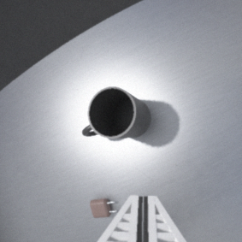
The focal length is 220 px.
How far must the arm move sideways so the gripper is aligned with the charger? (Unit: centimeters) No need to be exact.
Left: 9 cm.
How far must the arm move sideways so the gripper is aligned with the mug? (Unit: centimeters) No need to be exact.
Left: 6 cm.
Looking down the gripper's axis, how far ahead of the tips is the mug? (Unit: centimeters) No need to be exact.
32 cm.
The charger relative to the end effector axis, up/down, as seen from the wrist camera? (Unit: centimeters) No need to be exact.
Down: 20 cm.
